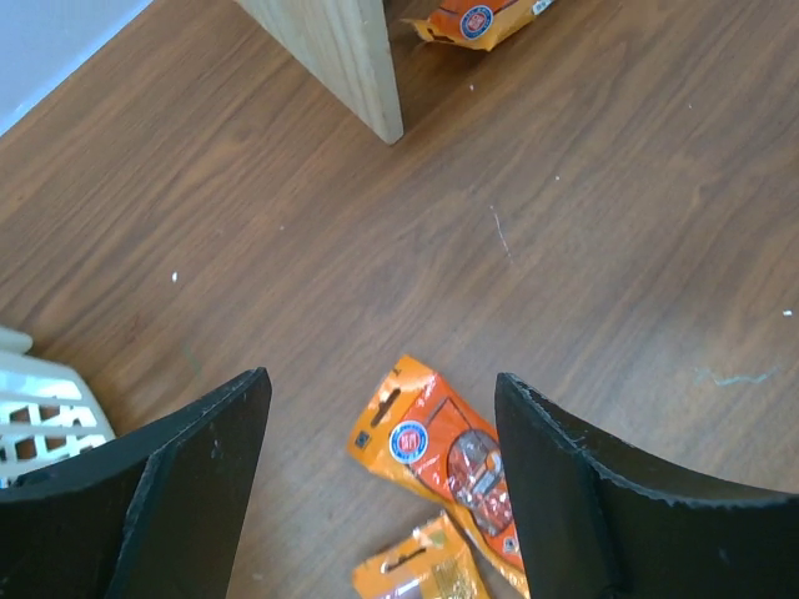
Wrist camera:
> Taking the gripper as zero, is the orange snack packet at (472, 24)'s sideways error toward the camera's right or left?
right
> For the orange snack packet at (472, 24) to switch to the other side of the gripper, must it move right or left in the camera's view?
left
